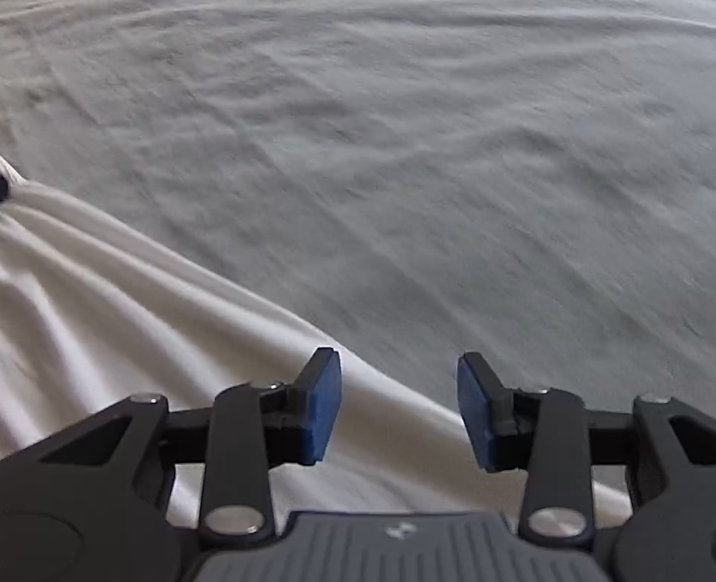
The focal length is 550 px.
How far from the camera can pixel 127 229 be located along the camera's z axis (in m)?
0.244

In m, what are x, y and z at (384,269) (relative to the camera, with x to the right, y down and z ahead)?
(0.012, -0.009, 0.242)

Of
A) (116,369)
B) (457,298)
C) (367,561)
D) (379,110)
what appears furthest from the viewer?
(379,110)

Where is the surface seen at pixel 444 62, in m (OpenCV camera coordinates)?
(0.056, -0.148, 0.334)

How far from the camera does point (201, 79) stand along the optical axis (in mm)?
340

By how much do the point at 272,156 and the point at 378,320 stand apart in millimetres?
116

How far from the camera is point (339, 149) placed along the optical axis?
0.948ft

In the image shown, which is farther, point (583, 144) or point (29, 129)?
point (29, 129)

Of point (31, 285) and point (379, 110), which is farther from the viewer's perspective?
point (379, 110)

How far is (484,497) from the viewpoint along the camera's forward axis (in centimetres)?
17.1

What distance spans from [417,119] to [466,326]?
0.136m

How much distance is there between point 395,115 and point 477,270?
0.117 m

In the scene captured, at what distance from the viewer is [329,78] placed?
32.8cm

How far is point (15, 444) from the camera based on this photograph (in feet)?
0.597

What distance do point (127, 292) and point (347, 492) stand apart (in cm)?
11.6

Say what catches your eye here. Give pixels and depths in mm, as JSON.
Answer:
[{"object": "white garment", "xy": [45, 330], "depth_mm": 224}, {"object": "grey bedspread", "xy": [466, 71], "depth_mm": 327}]

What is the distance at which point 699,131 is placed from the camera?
28.6 cm

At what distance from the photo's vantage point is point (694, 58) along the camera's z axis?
1.095ft
